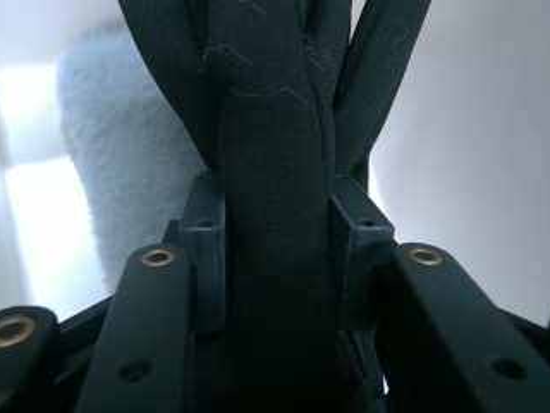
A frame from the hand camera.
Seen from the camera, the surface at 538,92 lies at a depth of 12 inches.
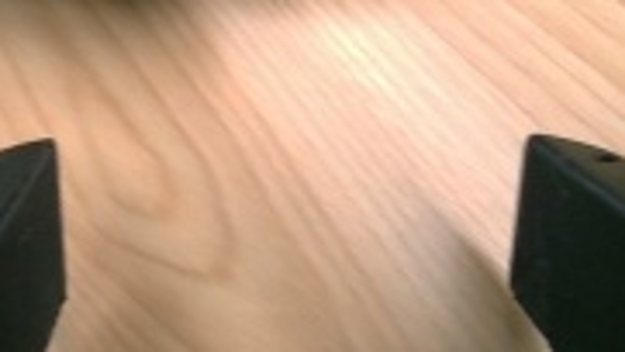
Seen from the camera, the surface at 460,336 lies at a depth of 4 inches.
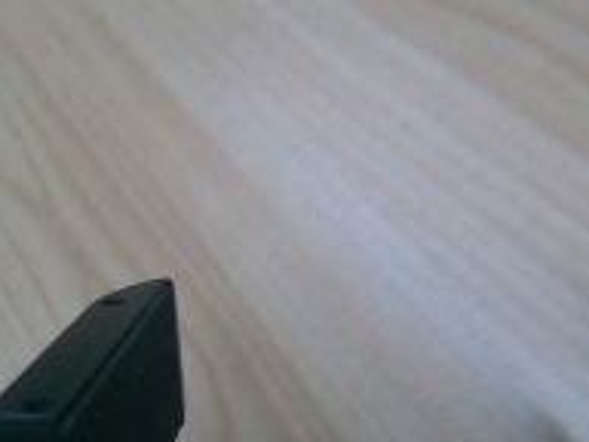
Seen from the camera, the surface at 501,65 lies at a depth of 6 inches.
